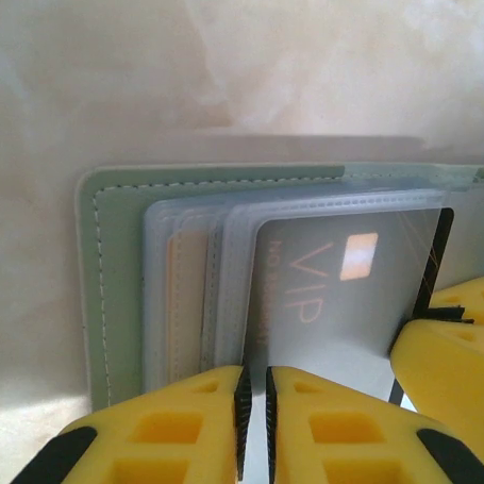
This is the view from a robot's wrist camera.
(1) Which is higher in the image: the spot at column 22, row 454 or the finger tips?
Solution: the finger tips
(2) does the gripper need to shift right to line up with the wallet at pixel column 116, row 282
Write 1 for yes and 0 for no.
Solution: 0
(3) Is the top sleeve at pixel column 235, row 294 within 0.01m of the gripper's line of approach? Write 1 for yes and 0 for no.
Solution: 0
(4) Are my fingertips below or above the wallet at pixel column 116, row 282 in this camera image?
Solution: below
